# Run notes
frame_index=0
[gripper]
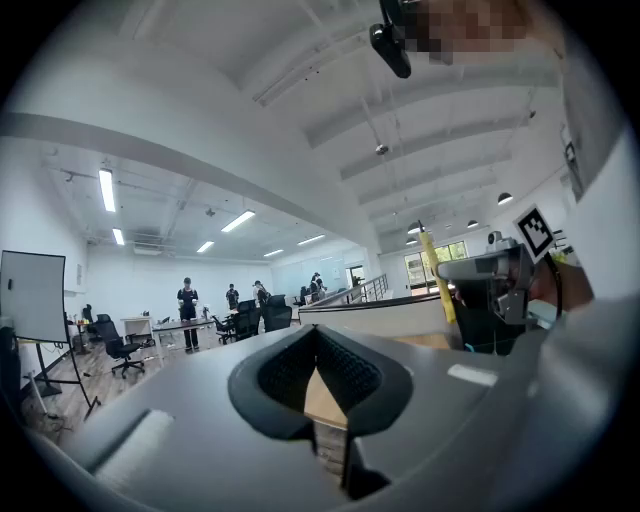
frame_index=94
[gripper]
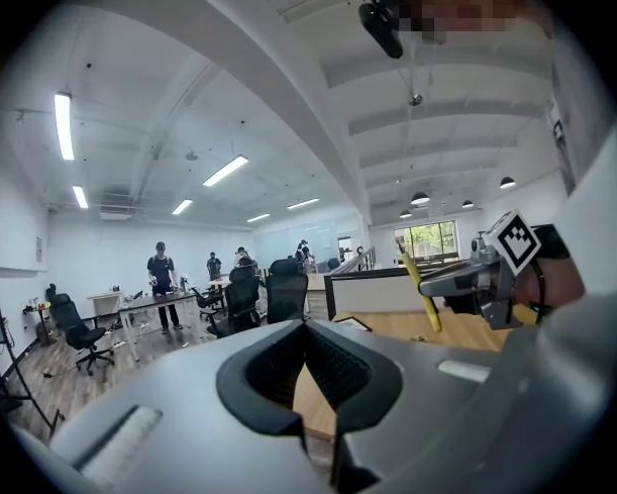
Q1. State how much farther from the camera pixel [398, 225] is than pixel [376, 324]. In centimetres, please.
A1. 523 cm

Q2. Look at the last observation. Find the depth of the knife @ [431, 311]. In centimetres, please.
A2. 19 cm

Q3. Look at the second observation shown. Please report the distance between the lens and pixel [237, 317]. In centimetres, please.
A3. 126 cm

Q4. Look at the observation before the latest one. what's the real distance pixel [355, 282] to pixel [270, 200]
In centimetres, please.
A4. 525 cm

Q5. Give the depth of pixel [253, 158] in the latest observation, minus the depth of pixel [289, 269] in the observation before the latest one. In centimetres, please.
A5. -362 cm

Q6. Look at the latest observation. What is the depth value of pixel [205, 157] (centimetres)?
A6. 288 cm

